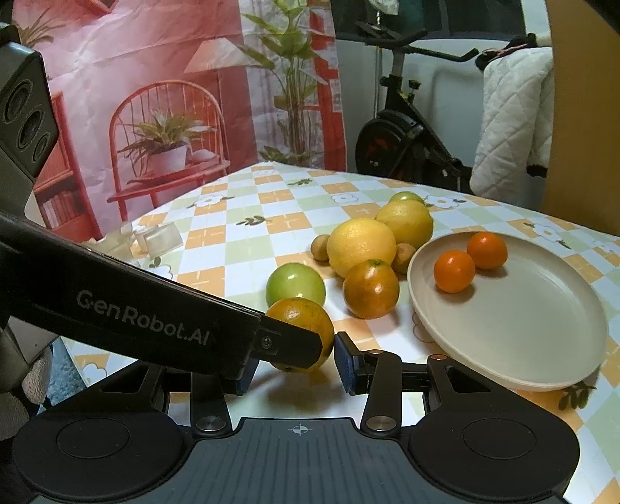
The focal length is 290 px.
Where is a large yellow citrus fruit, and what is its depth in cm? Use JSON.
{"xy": [358, 240], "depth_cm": 23.5}
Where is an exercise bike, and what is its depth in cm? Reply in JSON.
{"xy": [399, 145], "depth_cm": 114.4}
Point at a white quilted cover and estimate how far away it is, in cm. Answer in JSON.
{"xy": [517, 116], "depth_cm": 50.4}
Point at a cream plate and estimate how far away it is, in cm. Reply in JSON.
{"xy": [528, 324], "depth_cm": 17.8}
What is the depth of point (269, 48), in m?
0.82
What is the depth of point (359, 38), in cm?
118.0
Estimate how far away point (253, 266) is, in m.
0.30
